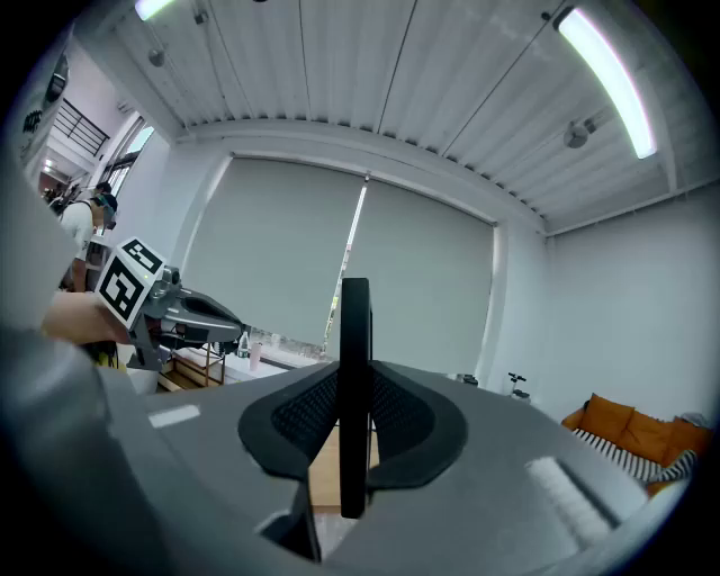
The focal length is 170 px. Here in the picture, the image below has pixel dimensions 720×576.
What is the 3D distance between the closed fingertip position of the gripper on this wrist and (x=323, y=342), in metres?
1.554

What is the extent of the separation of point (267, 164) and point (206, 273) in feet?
4.678

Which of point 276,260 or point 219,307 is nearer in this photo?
point 219,307

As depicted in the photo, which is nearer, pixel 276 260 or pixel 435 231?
pixel 276 260

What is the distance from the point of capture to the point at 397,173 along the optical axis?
160.1 cm

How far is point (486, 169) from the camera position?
1.415m

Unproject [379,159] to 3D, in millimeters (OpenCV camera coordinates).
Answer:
(216, -1321, 1579)

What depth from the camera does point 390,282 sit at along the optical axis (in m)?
1.641

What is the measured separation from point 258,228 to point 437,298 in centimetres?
199.2

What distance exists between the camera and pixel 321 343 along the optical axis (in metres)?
1.532

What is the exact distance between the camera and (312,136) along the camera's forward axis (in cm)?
143.8

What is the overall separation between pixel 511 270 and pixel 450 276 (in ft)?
2.583

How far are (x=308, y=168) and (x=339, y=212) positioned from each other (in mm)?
676

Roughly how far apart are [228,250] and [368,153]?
5.922ft

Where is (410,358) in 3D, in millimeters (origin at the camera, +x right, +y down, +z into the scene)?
(511, 768, 1596)

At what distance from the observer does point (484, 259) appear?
1.772 meters

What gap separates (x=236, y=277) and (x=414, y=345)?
1.931 m

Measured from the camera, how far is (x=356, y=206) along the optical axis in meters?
1.669

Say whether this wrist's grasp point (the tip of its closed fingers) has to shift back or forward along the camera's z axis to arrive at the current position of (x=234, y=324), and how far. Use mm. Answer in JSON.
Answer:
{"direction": "forward", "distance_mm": 106}

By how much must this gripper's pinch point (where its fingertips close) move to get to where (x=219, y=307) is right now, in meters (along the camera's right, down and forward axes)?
(-0.214, -0.013, 0.117)

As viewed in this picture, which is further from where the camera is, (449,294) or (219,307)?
(449,294)

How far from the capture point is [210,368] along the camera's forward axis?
1193 mm

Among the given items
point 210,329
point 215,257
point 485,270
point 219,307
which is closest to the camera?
point 210,329

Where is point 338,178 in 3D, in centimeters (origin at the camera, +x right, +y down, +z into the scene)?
(-23.4, -113.9, 167.8)

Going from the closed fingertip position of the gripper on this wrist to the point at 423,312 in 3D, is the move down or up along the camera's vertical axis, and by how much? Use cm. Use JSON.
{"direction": "down", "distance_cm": 24.8}

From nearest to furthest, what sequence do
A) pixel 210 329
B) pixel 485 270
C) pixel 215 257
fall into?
pixel 210 329 < pixel 215 257 < pixel 485 270

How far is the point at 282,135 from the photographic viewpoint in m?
1.452
